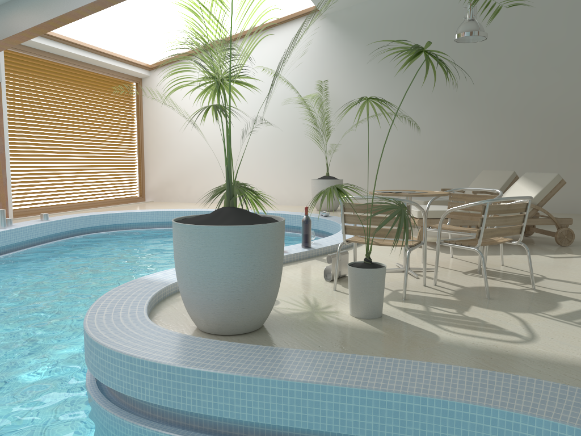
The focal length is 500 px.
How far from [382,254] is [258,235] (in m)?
2.94

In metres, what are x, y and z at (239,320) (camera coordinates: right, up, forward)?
(-0.28, -0.57, 2.79)

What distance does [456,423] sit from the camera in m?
1.92

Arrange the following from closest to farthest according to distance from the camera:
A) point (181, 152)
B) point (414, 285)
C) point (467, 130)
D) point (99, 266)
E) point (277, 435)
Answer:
1. point (277, 435)
2. point (414, 285)
3. point (99, 266)
4. point (467, 130)
5. point (181, 152)

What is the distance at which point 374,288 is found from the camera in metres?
3.14

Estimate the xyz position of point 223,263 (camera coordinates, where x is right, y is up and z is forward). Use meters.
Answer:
(-0.36, -0.24, 2.67)

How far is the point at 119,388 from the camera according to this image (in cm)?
242

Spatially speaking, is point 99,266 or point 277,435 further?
point 99,266

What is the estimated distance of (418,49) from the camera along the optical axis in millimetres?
2824

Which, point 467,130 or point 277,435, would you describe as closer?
point 277,435

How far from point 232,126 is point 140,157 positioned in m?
2.50

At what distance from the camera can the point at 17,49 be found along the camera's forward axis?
870 cm

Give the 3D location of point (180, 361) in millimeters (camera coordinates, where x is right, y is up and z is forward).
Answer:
(-496, -650, 2273)

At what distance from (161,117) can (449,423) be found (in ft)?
37.5

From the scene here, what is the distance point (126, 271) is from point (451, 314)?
379 centimetres

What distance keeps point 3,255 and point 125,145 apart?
234 inches

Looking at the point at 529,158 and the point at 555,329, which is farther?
the point at 529,158

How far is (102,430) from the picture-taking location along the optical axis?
2326mm

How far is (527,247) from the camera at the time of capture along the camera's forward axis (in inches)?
155

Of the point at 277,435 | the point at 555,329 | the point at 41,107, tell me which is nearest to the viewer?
the point at 277,435

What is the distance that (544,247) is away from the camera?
587cm

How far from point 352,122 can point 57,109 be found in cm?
603

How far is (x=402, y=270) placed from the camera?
14.9 ft
